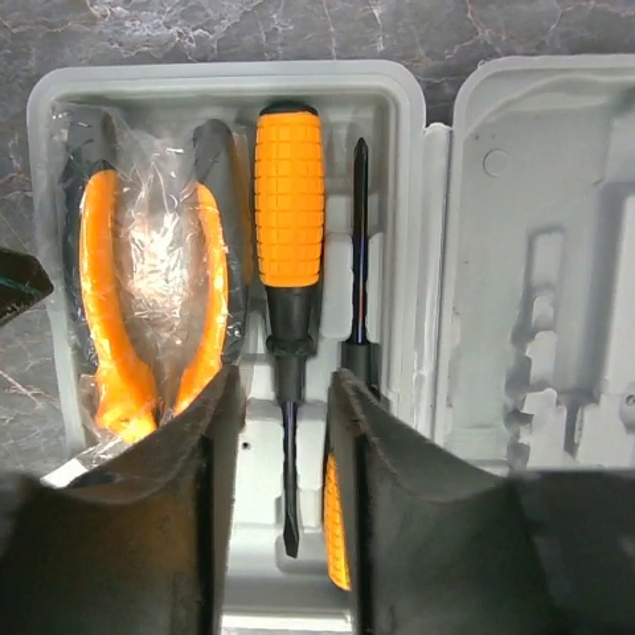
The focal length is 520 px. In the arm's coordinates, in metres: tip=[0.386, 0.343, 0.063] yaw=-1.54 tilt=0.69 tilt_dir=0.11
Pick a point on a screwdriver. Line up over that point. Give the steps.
Screwdriver: pixel (289, 199)
Where the gripper would land: (289, 357)
Gap right in the picture ≈ 0.001 m
Gap up in the picture ≈ 0.051 m
Picture right, in the arm's axes = (cos(yaw), sin(yaw)) = (cos(-1.54), sin(-1.54)) = (0.031, -1.000)
Picture up, in the arm's axes = (-sin(yaw), cos(yaw)) = (1.000, 0.031)
Move = gap right × picture right + gap up × picture up = 0.001 × (0.031, -1.000) + 0.051 × (1.000, 0.031) = (0.051, 0.001) m
Goal = tip + move = (0.386, 0.343) + (0.051, 0.001) = (0.437, 0.344) m
Length of the move = √(0.051² + 0.001²) = 0.051 m
Lined up to begin with (within 0.02 m)? 0.051 ≥ 0.02, so no
